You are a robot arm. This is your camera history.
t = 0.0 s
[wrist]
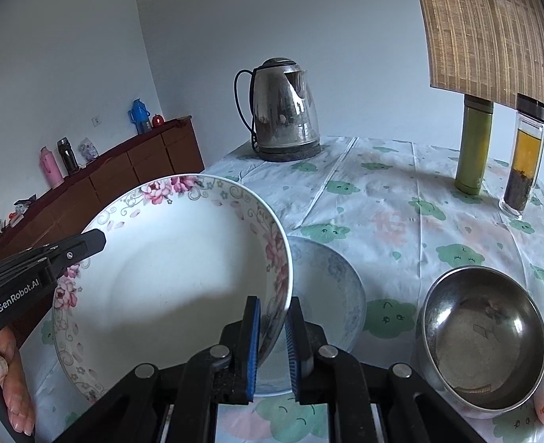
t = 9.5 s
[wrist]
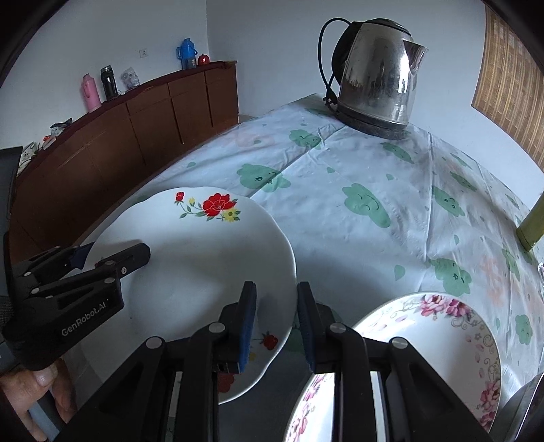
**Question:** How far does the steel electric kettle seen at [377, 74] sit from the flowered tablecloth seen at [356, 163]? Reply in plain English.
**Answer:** Roughly 0.20 m in a straight line.

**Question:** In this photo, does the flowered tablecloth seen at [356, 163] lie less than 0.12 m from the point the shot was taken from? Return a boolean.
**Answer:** False

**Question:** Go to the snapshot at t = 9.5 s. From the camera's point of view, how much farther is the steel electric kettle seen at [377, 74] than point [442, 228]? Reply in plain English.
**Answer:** 0.07 m behind.

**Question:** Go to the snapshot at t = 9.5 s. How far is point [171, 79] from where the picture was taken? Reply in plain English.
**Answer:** Somewhere near 1.22 m.

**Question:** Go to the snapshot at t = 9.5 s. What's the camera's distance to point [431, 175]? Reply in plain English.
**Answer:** Around 0.26 m.

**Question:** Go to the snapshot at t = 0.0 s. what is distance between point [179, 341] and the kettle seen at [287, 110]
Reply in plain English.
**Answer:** Straight line: 0.51 m.

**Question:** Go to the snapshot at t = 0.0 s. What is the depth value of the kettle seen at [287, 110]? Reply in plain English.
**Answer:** About 0.52 m.

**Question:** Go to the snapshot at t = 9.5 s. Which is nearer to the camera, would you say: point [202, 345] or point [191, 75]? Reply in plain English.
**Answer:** Point [202, 345] sits closer.

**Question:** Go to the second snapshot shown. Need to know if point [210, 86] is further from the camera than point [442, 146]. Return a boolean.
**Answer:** True

